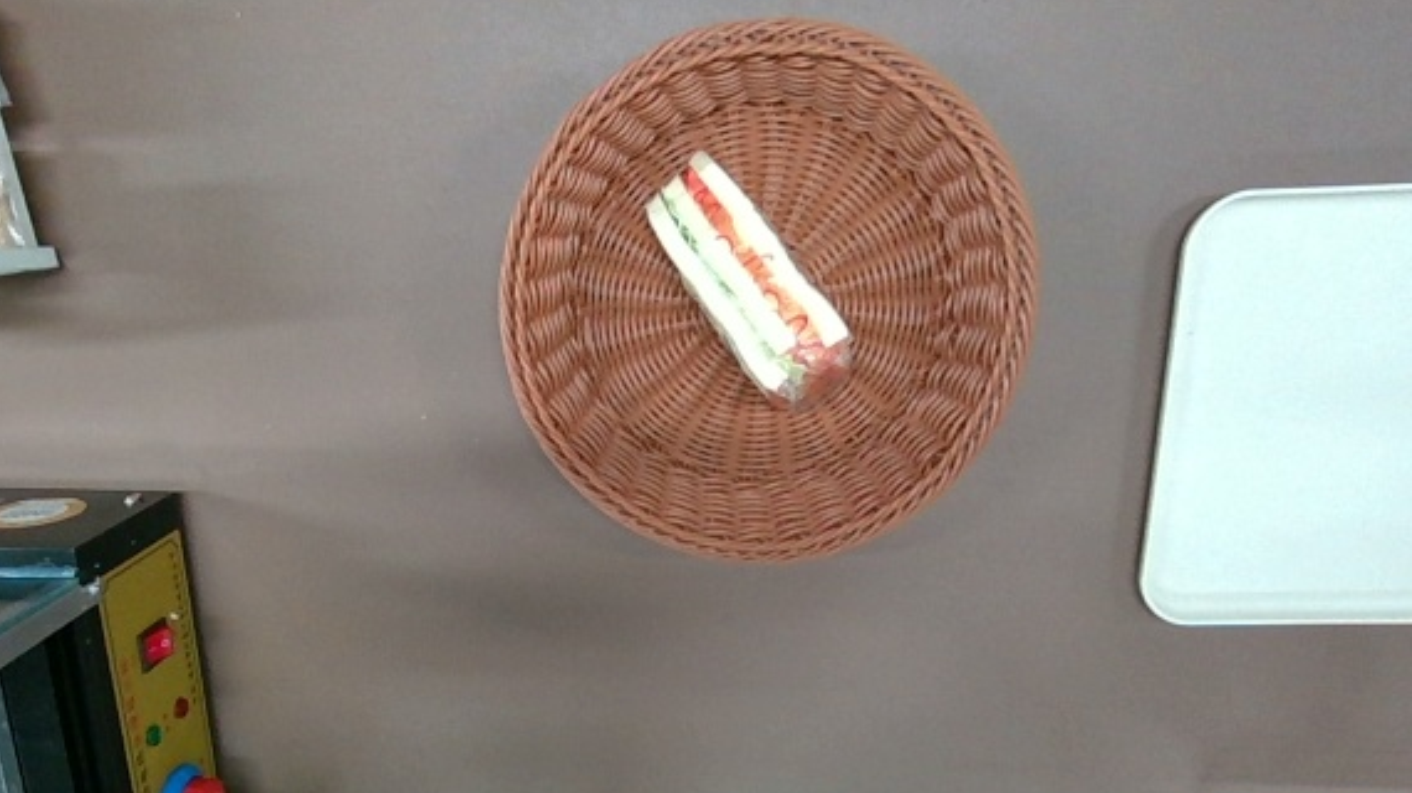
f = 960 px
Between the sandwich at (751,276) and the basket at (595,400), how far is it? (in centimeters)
About 14.3 centimeters.
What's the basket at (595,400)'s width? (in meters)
Looks like 0.289 meters.
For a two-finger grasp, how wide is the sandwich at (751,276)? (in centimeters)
Probably around 5.0 centimeters.
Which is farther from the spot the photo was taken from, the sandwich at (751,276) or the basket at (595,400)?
It would be the basket.
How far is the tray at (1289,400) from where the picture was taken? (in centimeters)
57.0 centimeters.
